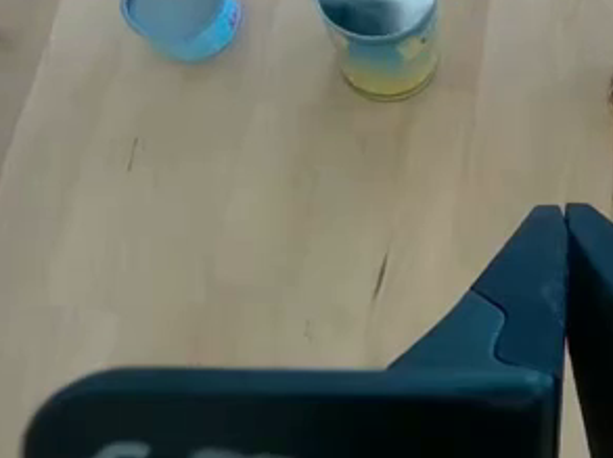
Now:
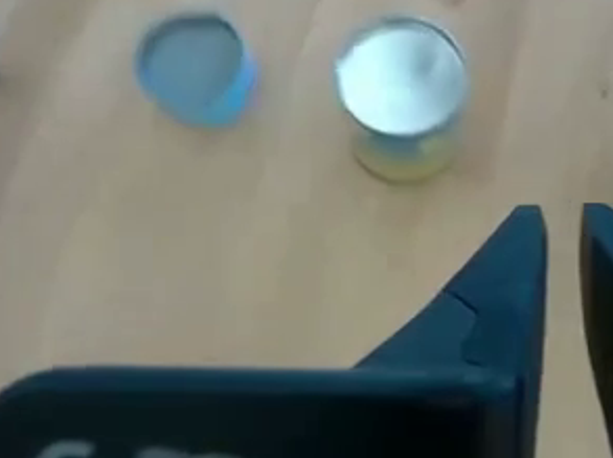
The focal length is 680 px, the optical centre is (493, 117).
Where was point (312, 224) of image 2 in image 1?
[308, 145]
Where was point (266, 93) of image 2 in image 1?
[251, 25]
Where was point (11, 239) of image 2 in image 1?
[23, 183]
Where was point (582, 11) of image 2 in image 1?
out of view
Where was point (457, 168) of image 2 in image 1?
[443, 80]
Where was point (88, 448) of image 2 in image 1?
on the gripper
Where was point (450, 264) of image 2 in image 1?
[444, 170]
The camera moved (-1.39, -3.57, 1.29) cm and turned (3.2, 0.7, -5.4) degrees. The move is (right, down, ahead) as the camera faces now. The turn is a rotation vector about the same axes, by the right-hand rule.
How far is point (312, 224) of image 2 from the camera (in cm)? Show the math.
Same point in image 1: (308, 145)
Lens distortion: small
Corrected for the turn = (308, 145) rotated by (-3.2, -0.7, 5.4) degrees = (295, 165)
Shift in y = 165 - 224 = -59 px
Pixels from centre = 165 - 117 = 48 px
Depth = (focal length * move down - pixels from centre * move ahead) / shift = (680 * (-3.57) - 48 * 1.29) / (-59) = (-2427.6 - 61.92) / (-59) = -2489.52 / (-59) = 42.2 cm
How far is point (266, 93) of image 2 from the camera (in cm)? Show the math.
Same point in image 1: (251, 25)
Lens distortion: small
Corrected for the turn = (251, 25) rotated by (-3.2, -0.7, 5.4) degrees = (251, 40)
Shift in y = 40 - 93 = -53 px
Pixels from centre = 40 - 117 = -77 px
Depth = (focal length * move down - pixels from centre * move ahead) / shift = (680 * (-3.57) - (-77) * 1.29) / (-53) = (-2427.6 - (-99.33)) / (-53) = -2328.27 / (-53) = 43.9 cm
